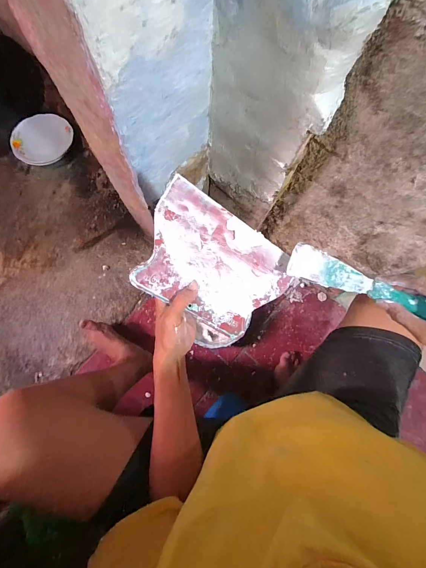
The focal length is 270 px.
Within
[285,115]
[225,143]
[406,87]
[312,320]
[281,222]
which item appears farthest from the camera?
[312,320]

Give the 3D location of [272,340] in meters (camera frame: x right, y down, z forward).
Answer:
(0.169, 0.157, 0.793)

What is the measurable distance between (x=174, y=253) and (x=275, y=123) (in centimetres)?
24.8

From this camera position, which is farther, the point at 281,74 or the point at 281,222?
the point at 281,222

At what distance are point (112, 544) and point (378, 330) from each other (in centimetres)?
50.9

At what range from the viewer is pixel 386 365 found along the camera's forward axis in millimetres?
518

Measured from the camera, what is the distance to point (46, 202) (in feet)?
2.897

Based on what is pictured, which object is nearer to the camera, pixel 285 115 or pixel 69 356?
pixel 285 115

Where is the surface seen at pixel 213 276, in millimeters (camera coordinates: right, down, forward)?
(0, -12, 364)

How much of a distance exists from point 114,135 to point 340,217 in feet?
1.398

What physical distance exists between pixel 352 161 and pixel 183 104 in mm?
271

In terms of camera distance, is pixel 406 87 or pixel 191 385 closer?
pixel 406 87

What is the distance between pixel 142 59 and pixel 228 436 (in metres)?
0.461

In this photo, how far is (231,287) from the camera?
1.230 ft

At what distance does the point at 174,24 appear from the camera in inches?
10.70

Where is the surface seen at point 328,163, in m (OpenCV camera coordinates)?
(0.193, -0.203, 0.445)

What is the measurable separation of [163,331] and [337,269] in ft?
0.777

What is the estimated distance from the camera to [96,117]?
35.0cm

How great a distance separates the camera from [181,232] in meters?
0.334

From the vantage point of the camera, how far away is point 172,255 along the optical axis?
339 millimetres

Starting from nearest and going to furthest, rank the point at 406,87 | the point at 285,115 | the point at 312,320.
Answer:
the point at 406,87
the point at 285,115
the point at 312,320

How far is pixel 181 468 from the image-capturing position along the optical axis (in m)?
0.361

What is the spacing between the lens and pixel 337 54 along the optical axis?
10.95 inches
